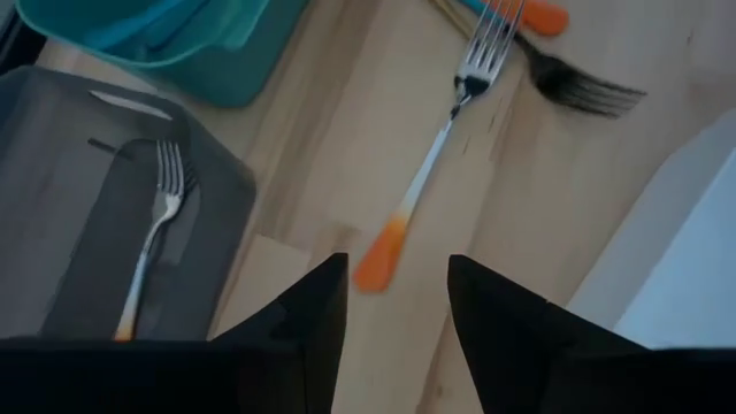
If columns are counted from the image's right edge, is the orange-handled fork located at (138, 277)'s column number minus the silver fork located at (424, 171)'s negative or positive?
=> Positive
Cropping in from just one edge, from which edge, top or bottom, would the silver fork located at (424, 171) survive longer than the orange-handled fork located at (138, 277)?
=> Bottom
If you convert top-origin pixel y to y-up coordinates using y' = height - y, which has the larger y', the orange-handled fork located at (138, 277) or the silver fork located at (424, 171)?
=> The silver fork
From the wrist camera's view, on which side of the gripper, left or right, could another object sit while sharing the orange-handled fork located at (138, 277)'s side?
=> Left
